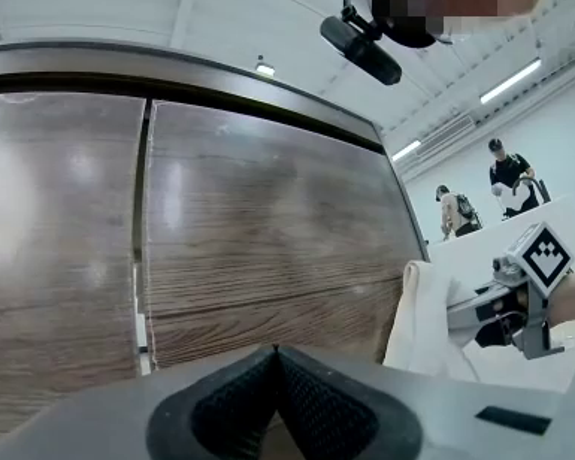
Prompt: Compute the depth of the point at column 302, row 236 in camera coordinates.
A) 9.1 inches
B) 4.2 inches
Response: A

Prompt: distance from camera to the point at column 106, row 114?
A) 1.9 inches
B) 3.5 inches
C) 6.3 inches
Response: C

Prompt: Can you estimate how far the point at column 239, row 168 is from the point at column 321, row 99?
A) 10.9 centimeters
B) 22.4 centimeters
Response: B

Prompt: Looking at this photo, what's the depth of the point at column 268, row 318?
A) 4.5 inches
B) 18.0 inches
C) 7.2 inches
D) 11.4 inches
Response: C

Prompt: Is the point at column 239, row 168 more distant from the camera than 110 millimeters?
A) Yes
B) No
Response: A

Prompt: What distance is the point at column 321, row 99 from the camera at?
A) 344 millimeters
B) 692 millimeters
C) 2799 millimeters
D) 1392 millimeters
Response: A

